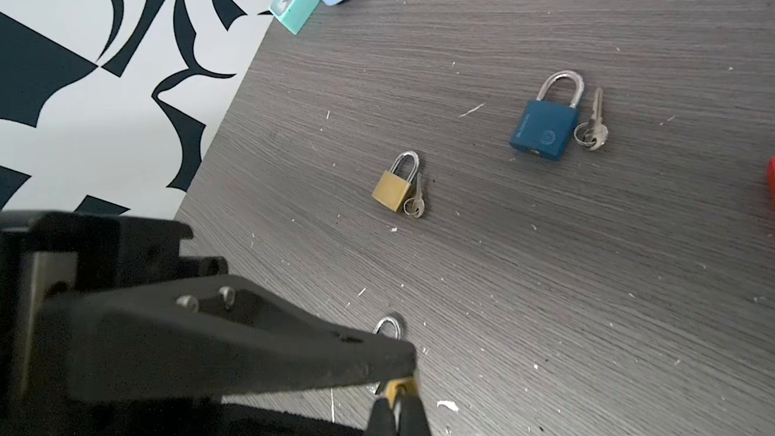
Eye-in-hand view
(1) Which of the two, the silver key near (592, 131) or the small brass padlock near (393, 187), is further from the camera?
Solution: The small brass padlock is deeper.
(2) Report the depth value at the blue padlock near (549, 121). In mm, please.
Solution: About 277 mm.
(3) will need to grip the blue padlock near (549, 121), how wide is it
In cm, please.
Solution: About 4 cm, judging by the image.
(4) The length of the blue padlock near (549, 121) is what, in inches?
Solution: Approximately 3 in.
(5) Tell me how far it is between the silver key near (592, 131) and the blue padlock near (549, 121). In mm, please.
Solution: 29 mm or so.
